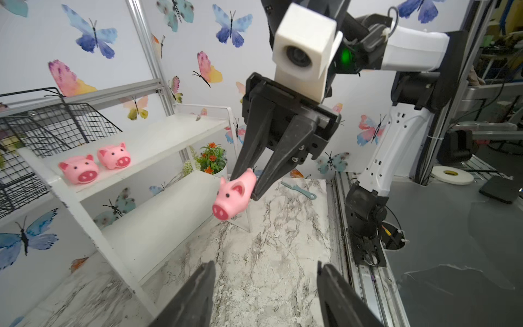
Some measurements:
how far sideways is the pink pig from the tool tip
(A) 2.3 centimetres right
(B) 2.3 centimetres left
(B)
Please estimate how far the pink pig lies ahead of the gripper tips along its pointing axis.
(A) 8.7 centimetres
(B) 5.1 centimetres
(B)
